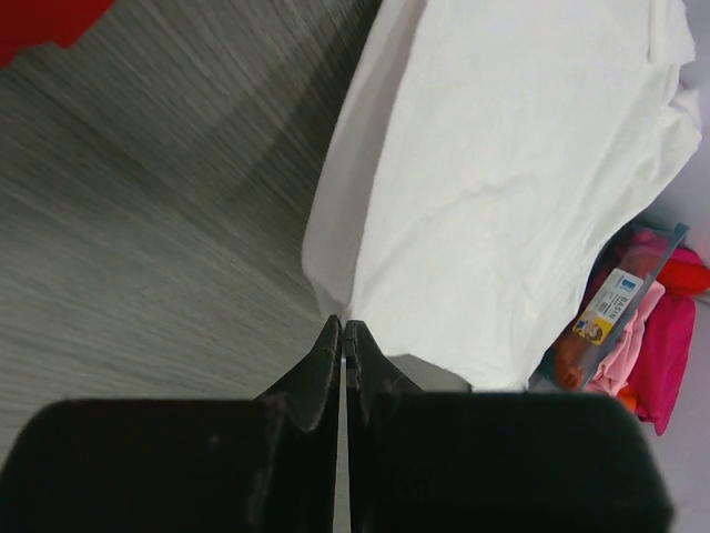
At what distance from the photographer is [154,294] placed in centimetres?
16.9

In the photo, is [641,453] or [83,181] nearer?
[641,453]

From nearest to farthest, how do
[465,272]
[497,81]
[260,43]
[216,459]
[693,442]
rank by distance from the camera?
[216,459], [260,43], [497,81], [465,272], [693,442]

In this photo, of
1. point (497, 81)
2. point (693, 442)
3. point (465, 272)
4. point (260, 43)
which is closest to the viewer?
point (260, 43)

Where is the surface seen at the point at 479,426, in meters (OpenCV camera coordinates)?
(0.009, 0.012, 0.033)

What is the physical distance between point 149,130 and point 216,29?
0.129 feet

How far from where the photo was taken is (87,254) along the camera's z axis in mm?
143

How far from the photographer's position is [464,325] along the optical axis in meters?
0.380

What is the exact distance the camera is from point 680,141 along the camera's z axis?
1.717 ft

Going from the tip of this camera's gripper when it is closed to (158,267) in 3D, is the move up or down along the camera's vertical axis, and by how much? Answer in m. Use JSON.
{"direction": "up", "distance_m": 0.019}

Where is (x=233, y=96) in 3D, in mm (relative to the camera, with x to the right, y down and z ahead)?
(-44, -61, 154)

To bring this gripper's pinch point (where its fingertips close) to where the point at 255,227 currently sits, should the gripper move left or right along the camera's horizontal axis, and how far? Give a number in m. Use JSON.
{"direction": "left", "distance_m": 0.040}

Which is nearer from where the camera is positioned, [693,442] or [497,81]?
[497,81]

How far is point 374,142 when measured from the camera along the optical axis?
20.2cm

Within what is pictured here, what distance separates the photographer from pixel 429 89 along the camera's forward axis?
0.709ft

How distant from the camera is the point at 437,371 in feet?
1.345

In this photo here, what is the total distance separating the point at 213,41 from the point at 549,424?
0.495ft

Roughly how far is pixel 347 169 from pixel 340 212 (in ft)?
0.070

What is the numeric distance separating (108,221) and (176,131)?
0.124 ft

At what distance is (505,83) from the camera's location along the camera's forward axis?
26.2 centimetres

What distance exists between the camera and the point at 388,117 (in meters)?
0.202

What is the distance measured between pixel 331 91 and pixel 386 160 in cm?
4.6

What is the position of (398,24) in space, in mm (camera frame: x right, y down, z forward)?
(18, -104, 184)

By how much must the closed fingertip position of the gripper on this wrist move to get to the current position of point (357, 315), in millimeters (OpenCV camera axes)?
(4, 10, 110)

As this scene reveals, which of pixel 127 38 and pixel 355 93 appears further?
pixel 355 93

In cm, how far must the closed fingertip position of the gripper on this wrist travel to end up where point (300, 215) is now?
7.3

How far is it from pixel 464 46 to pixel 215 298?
17.5 cm
